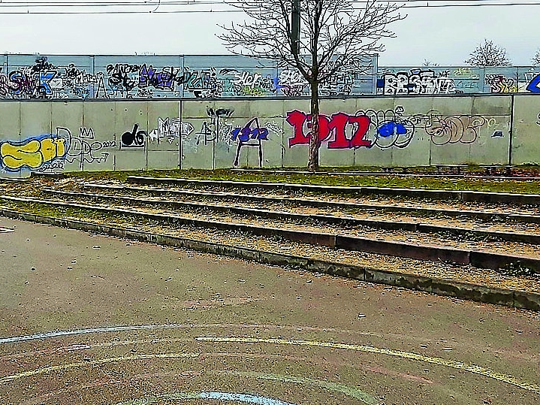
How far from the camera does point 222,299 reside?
861cm

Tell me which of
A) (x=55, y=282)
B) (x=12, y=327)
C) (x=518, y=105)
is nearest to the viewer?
(x=12, y=327)

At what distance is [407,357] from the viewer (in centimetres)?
629

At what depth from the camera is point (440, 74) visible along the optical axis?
38.7 metres

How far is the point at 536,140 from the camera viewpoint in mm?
30252

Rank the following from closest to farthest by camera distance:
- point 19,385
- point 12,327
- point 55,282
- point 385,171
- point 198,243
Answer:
point 19,385 → point 12,327 → point 55,282 → point 198,243 → point 385,171

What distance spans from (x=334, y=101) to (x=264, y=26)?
22.5 feet

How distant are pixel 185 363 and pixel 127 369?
0.47 m

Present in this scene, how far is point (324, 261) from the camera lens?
10.6 m

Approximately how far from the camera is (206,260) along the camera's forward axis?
11678 millimetres

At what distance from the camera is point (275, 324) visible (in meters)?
7.42

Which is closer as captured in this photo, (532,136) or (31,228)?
(31,228)

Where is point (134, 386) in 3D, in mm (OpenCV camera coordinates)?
(-937, 1268, 5257)

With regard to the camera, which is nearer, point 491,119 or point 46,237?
point 46,237

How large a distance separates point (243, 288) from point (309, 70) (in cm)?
1795

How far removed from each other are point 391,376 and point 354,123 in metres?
26.0

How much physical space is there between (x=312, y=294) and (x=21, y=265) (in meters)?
4.39

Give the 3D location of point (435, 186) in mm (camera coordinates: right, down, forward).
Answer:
(3133, -291, 15346)

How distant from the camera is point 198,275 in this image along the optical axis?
33.6ft

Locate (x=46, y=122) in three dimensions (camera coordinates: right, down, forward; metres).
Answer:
(-9.20, -3.27, 31.27)

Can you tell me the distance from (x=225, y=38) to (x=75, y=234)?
12.5 metres

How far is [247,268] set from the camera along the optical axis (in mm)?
10930

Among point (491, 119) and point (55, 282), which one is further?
point (491, 119)
